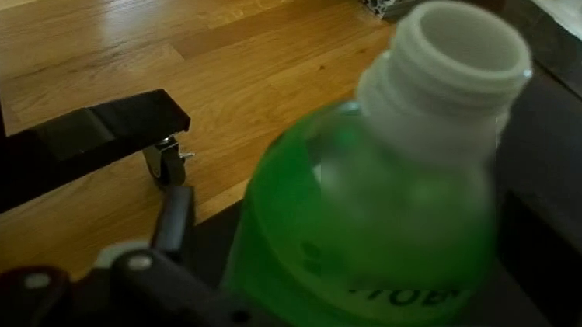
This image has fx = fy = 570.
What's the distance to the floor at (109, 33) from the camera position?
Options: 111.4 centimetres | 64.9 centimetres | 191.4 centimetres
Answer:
111.4 centimetres
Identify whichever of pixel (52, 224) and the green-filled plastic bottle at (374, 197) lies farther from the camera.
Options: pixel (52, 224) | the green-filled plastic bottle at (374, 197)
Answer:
pixel (52, 224)
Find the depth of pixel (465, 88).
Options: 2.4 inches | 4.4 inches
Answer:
4.4 inches
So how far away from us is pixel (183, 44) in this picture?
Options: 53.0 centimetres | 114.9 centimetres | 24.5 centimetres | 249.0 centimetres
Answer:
114.9 centimetres
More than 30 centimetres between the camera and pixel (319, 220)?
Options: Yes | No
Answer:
No
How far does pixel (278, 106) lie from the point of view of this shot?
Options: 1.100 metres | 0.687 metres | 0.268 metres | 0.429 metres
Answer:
1.100 metres
